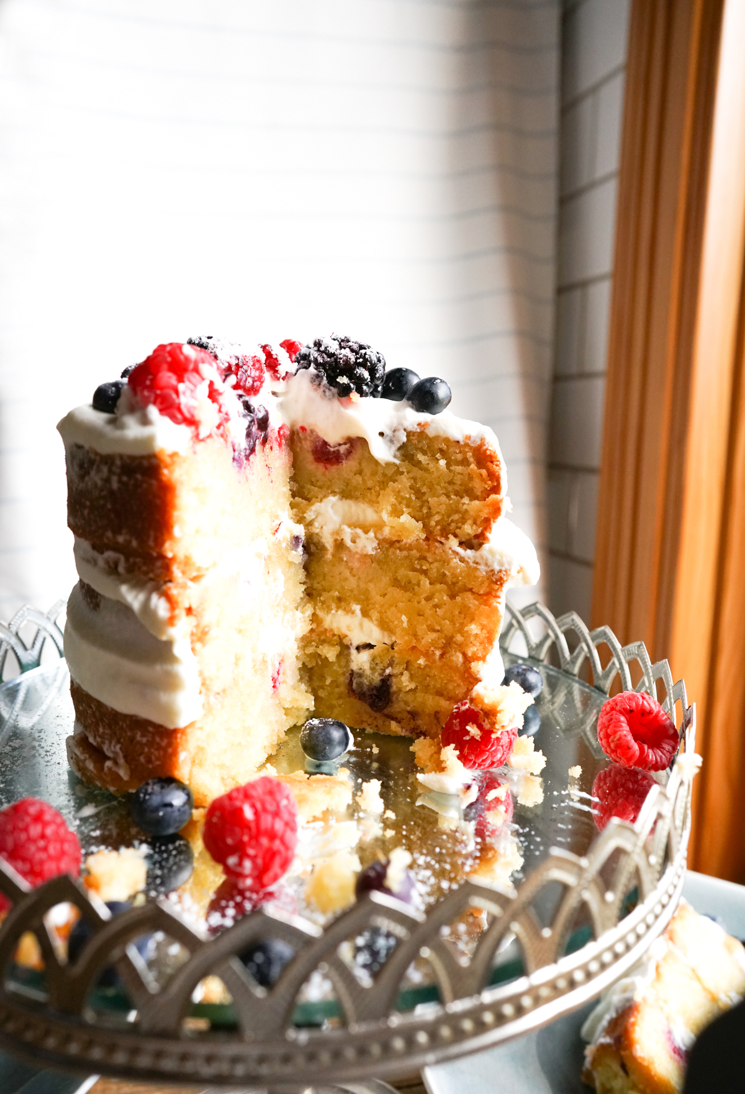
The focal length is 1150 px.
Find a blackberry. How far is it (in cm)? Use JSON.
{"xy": [344, 366], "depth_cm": 32.9}
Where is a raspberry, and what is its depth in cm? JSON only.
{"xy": [252, 832], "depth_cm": 25.3}
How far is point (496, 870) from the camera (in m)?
0.267
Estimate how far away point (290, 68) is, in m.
0.422
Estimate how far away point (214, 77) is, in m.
0.412
